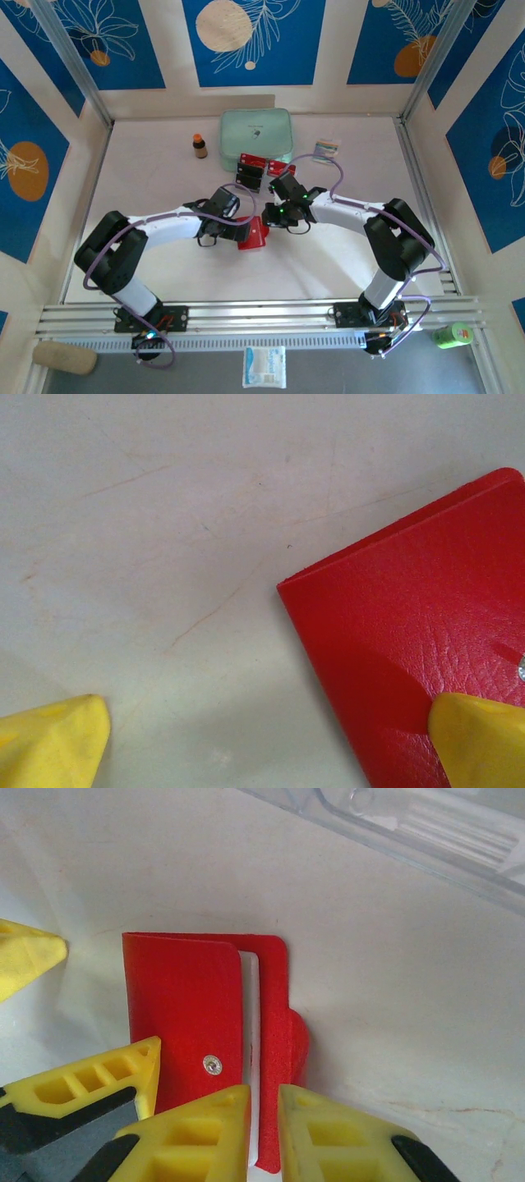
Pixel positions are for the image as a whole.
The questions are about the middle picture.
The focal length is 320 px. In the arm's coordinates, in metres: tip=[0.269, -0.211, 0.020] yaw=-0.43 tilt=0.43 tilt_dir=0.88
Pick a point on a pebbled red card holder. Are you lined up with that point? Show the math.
Pebbled red card holder: at (409, 640)
Spot straight below the gripper: (265, 702)
Gap right in the picture ≈ 0.041 m
Gap up in the picture ≈ 0.020 m
Picture right, in the arm's axes = (cos(yaw), sin(yaw)) = (cos(-0.43), sin(-0.43)) = (0.909, -0.417)
Picture up, in the arm's axes = (-sin(yaw), cos(yaw)) = (0.417, 0.909)
Move = gap right × picture right + gap up × picture up = 0.041 × (0.909, -0.417) + 0.020 × (0.417, 0.909) = (0.046, 0.001) m
Goal = tip + move = (0.269, -0.211) + (0.046, 0.001) = (0.315, -0.210) m
Length of the move = √(0.046² + 0.001²) = 0.046 m
Lined up (within 0.02 m)? 0.046 ≥ 0.02, so no
